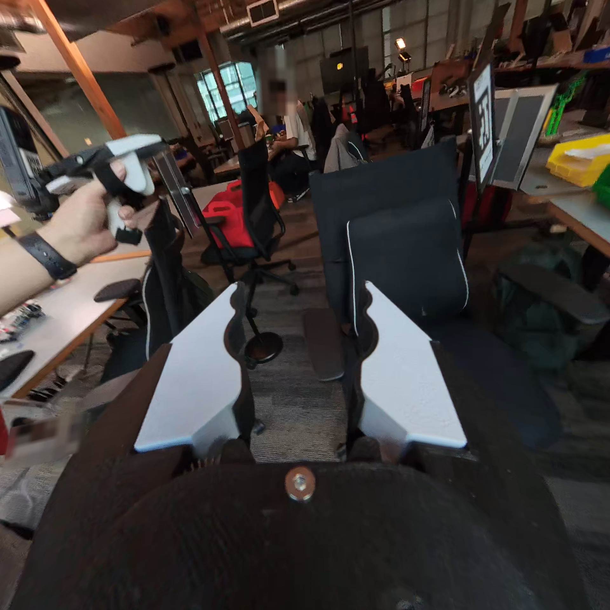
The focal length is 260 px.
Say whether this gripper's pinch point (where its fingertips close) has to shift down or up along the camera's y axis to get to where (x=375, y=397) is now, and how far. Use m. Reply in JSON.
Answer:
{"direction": "down", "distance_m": 0.039}

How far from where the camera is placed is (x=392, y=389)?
2.90 inches

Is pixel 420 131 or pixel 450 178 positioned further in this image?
pixel 420 131

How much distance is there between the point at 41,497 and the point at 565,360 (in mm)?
2306

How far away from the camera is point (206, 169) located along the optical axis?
348.7 centimetres

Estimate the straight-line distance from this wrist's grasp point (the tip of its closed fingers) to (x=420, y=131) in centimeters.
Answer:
225.3

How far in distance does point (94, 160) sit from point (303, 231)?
2648 millimetres

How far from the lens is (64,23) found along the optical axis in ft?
10.94

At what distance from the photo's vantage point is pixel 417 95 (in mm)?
3752

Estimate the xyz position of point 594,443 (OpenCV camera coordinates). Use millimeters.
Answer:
(1042, 498, 921)

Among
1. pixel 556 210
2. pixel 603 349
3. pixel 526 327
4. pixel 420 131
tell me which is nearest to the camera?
pixel 556 210

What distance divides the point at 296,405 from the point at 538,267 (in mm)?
1077

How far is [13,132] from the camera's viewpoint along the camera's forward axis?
310 millimetres

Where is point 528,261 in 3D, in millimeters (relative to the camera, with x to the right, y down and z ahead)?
(794, -153, 907)

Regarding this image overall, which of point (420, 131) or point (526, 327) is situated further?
point (420, 131)

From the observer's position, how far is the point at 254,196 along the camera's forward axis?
5.176 feet

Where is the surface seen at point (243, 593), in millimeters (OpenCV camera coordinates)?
(-9, 43, 38)

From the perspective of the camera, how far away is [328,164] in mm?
1189

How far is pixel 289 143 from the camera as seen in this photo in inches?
121.63

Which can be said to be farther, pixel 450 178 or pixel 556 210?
pixel 556 210

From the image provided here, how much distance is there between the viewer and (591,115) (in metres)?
1.37

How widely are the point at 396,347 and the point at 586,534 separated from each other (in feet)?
4.11

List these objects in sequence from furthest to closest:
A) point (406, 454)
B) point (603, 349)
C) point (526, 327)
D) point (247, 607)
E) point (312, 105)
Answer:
point (312, 105) → point (603, 349) → point (526, 327) → point (406, 454) → point (247, 607)

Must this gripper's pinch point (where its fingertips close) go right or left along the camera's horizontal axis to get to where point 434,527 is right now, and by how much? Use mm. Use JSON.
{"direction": "right", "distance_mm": 24}

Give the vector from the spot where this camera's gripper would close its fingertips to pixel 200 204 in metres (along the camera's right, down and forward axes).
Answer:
(-0.770, -0.733, 1.745)

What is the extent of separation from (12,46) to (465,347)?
7125mm

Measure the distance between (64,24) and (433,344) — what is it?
5.85 m
